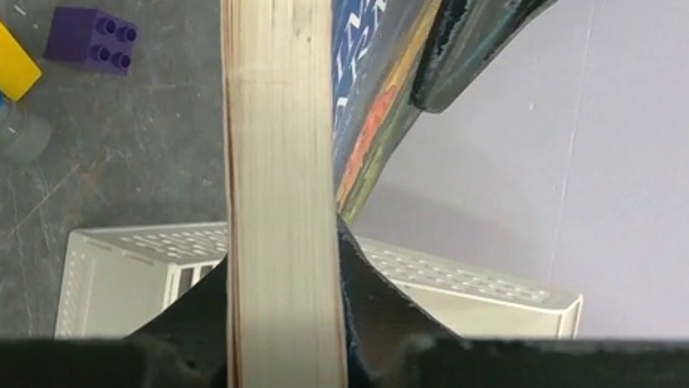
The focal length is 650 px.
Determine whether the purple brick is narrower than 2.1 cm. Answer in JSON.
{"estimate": false}

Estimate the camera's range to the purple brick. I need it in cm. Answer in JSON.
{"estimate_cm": 36.1}

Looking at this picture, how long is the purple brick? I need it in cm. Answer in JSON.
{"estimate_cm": 4.8}

